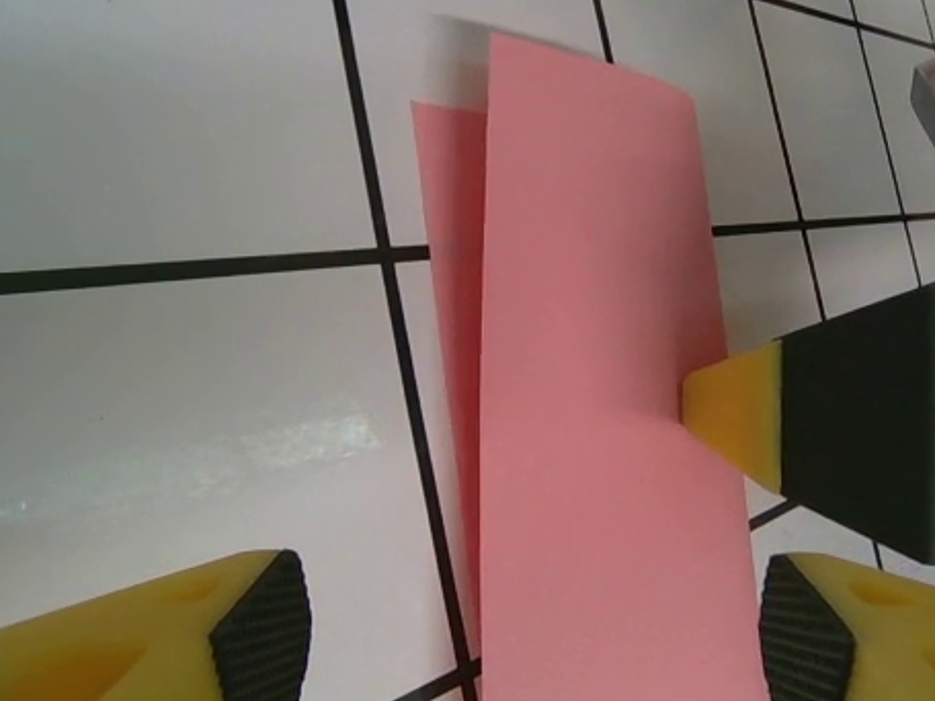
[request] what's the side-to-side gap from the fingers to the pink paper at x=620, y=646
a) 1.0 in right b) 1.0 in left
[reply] a
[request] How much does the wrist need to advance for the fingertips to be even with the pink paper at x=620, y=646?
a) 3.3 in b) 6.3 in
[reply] a
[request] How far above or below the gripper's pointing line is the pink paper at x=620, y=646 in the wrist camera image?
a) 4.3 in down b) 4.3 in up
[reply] a
